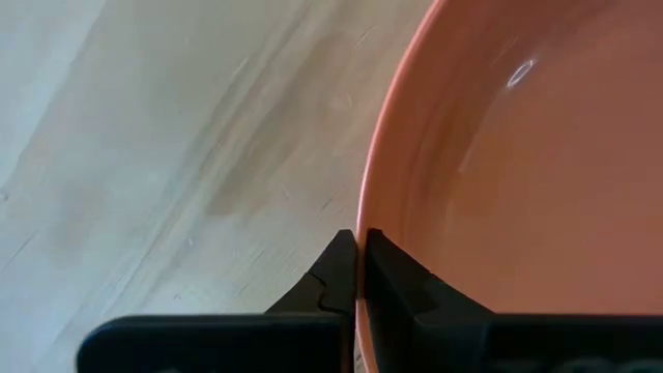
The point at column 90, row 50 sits 11.4 cm from the camera.
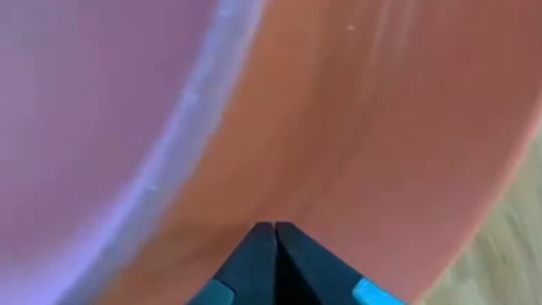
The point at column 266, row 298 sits 6.7 cm from the camera.
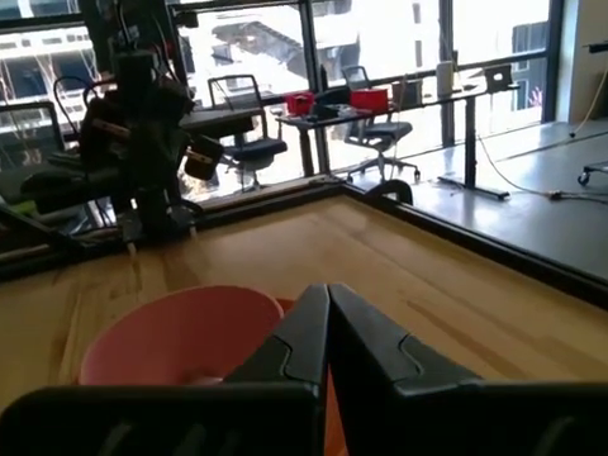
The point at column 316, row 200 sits 84.2 cm from the camera.
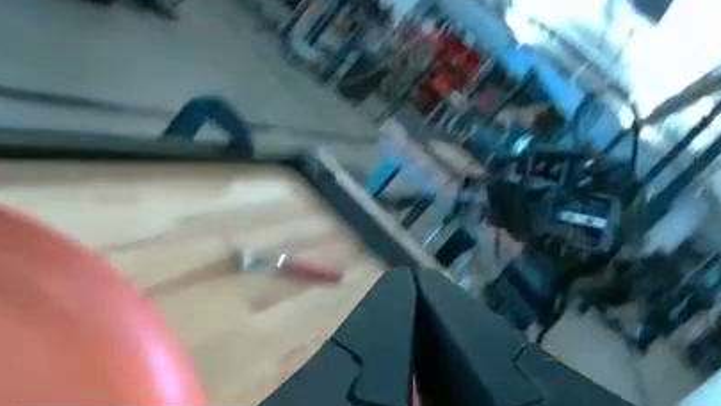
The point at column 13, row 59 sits 242.4 cm from the camera.
